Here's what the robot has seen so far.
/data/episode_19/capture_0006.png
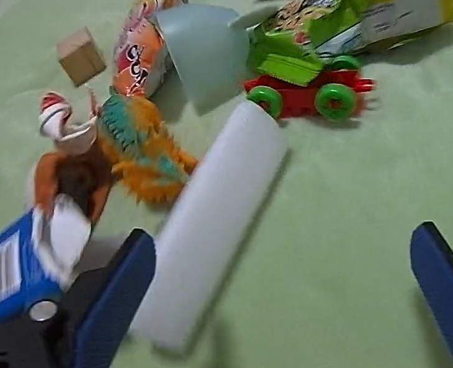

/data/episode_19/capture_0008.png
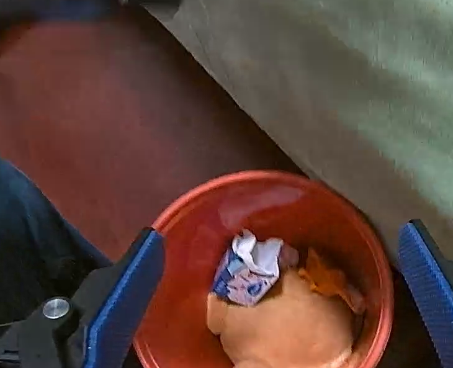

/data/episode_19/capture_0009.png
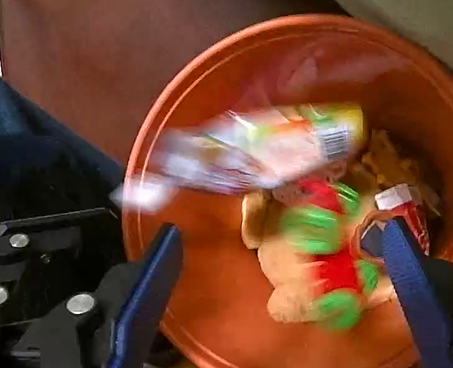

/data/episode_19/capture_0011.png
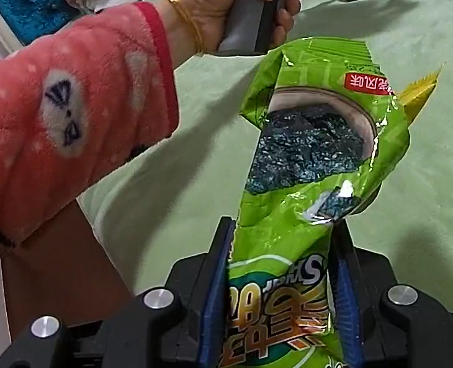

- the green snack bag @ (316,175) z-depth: 10.2 cm
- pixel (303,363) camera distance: 8.6 cm
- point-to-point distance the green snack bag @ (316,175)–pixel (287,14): 24.7 cm
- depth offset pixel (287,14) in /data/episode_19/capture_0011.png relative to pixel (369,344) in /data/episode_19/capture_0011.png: 23.6 cm
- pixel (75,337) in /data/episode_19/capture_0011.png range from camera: 7.7 cm
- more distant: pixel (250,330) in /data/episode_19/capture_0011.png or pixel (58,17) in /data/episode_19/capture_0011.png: pixel (58,17) in /data/episode_19/capture_0011.png
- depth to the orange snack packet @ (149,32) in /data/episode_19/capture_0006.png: 23.8 cm
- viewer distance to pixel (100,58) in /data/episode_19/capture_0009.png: 78.0 cm
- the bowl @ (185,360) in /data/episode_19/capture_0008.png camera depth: 37.1 cm
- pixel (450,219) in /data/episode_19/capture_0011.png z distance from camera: 16.1 cm
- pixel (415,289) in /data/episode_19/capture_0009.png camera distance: 8.7 cm
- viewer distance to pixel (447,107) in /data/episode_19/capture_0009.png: 18.6 cm
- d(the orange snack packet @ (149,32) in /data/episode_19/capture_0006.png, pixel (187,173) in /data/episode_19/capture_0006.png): 11.0 cm
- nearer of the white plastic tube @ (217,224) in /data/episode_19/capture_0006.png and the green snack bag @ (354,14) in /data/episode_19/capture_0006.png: the white plastic tube
